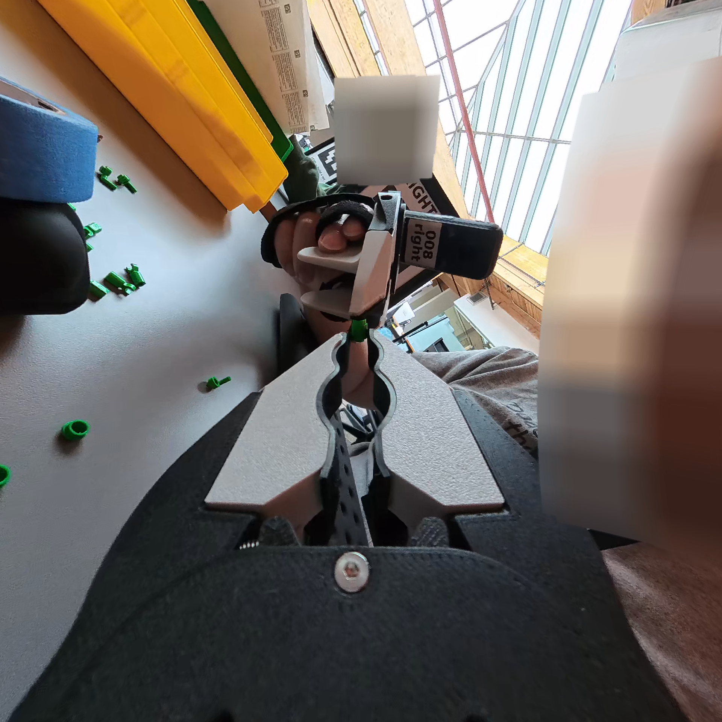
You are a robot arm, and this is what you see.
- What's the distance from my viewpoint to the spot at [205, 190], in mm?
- 401 mm.
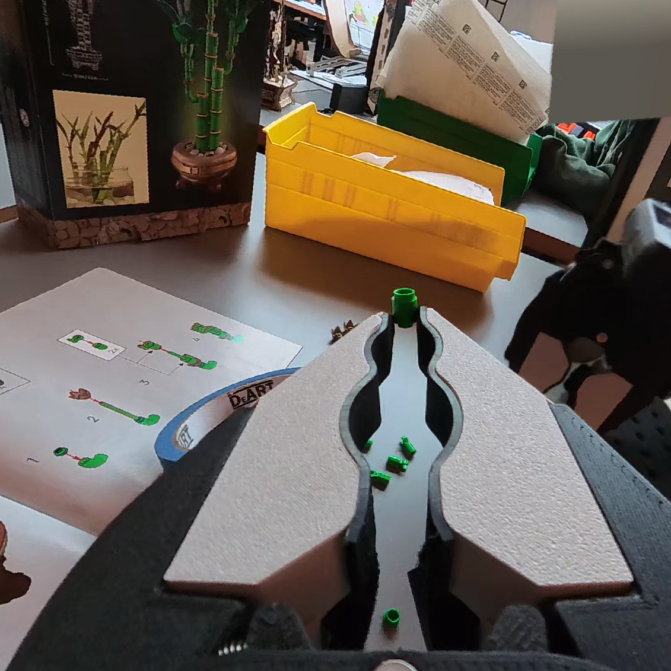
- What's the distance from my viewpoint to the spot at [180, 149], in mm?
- 452 mm.
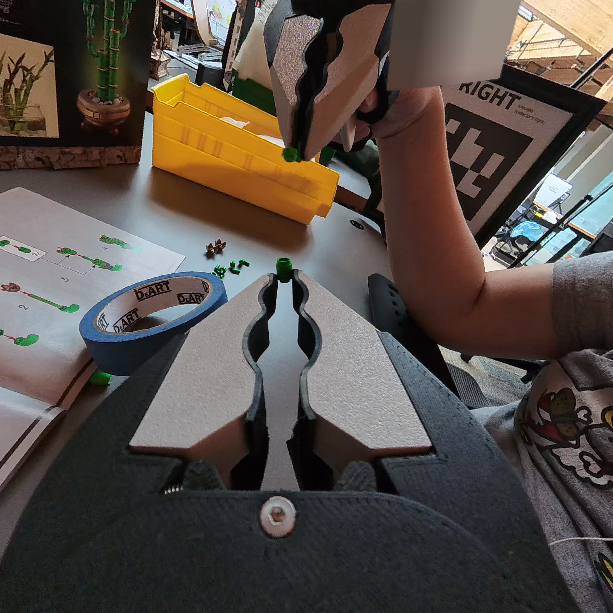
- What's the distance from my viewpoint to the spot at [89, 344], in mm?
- 174 mm.
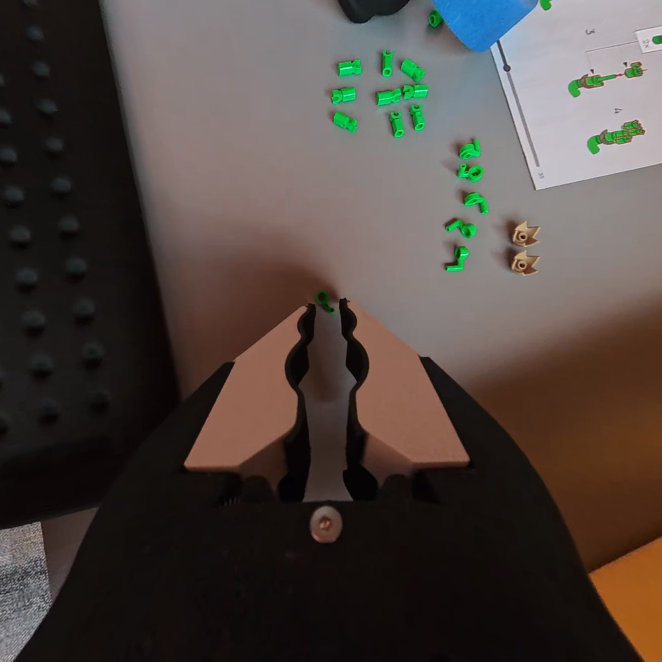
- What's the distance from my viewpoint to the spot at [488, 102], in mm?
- 174 mm.
